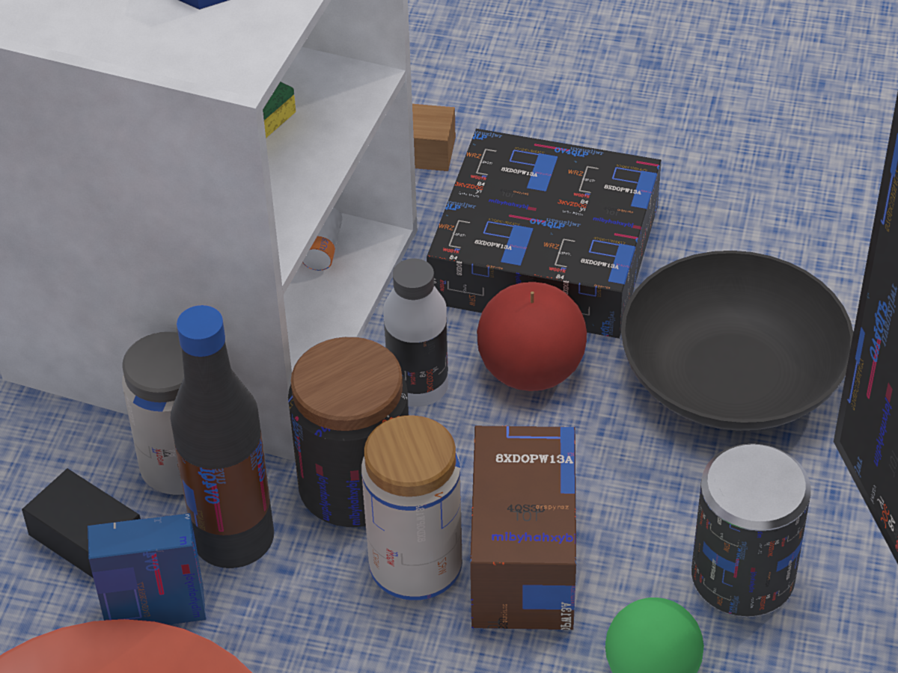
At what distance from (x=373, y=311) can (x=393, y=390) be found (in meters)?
0.228

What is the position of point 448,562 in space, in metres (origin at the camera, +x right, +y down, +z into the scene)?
(0.000, 0.159, 1.485)

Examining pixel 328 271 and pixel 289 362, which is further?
pixel 328 271

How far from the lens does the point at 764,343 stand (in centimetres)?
166.0

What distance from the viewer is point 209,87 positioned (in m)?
1.345

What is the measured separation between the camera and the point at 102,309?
154.2 cm

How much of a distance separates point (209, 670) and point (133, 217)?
1.032 ft

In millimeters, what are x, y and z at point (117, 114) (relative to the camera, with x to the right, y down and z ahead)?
(-216, -145, 1381)

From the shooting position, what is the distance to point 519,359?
1.586 m

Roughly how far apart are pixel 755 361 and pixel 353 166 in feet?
1.160

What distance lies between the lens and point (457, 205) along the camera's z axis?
1.698m

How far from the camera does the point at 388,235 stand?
1741 mm

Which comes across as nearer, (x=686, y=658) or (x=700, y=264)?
(x=686, y=658)

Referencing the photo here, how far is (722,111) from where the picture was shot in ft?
6.062

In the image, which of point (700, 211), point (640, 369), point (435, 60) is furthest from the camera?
point (435, 60)

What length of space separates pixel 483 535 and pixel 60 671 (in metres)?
0.306

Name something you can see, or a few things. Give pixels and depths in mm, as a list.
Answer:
- can [750,529]: 1414 mm
- jar [412,507]: 1421 mm

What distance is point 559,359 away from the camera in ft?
5.217
